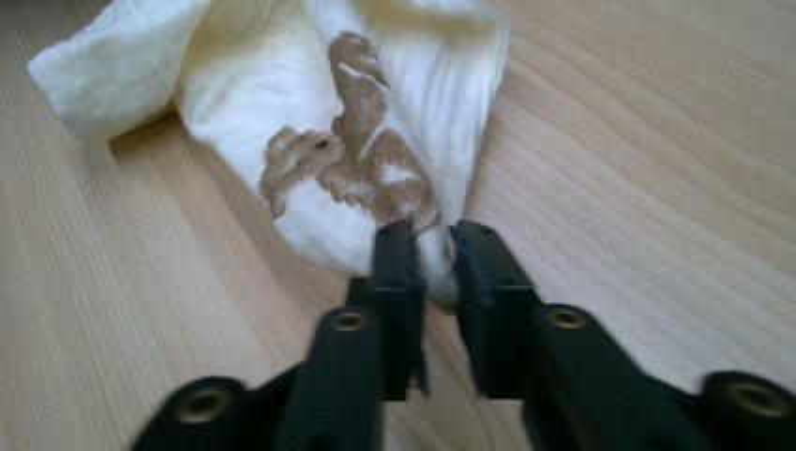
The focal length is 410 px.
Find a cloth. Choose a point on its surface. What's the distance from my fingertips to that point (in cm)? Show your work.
Where the fingertips would meet: pixel (429, 249), depth: about 11.2 cm
Cloth: pixel (284, 85), depth: about 15.0 cm
Forward = object depth - fingertip depth = 15.0 - 11.2 = 3.8 cm
Right of the fingertips: about -5.0 cm
Down from the fingertips: about -5.8 cm
Total distance = sqrt(forward^2 + right^2 + down^2) = sqrt(3.8^2 + (-5.0)^2 + (-5.8)^2) = 8.5 cm
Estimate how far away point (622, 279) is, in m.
0.13
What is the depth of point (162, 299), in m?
0.14
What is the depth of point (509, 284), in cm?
7.2
